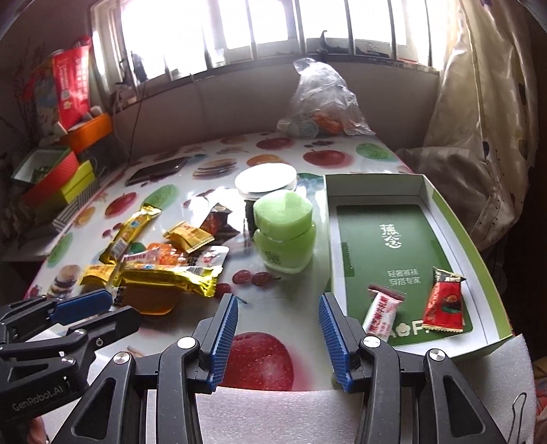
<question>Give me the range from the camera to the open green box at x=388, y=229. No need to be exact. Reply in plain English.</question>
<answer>Relative to the camera, the open green box at x=388, y=229 sits at a depth of 242 mm.</answer>
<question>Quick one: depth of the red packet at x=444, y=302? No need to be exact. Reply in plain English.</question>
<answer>The camera is separated from the red packet at x=444, y=302 by 142 mm.</answer>
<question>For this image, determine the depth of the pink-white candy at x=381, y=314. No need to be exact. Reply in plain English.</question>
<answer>The depth of the pink-white candy at x=381, y=314 is 146 mm.</answer>
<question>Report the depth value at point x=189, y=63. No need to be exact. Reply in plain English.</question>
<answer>The camera is separated from point x=189, y=63 by 551 mm.</answer>
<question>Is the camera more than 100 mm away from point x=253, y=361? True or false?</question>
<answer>True</answer>
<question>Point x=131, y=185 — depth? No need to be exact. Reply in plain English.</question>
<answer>From the lens, point x=131, y=185 is about 484 mm away.</answer>
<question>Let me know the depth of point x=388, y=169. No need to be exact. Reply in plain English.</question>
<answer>The range from the camera to point x=388, y=169 is 360 mm.</answer>
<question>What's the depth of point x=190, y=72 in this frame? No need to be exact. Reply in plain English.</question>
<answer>The photo places point x=190, y=72 at a depth of 561 mm.</answer>
